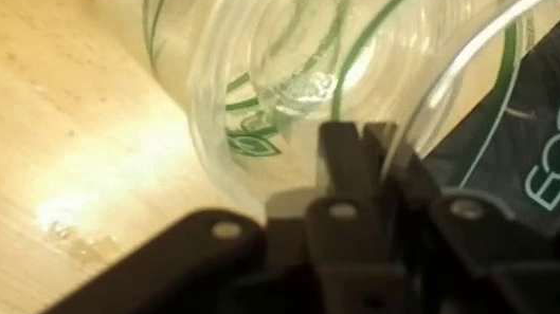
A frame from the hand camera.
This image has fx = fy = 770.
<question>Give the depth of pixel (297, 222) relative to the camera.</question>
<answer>134mm</answer>
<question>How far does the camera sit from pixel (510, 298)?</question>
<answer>102mm</answer>
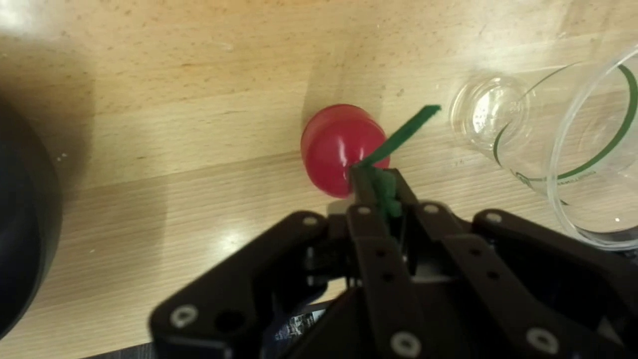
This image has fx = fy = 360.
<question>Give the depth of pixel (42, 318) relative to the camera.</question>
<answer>246mm</answer>
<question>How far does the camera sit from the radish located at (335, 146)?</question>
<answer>204mm</answer>
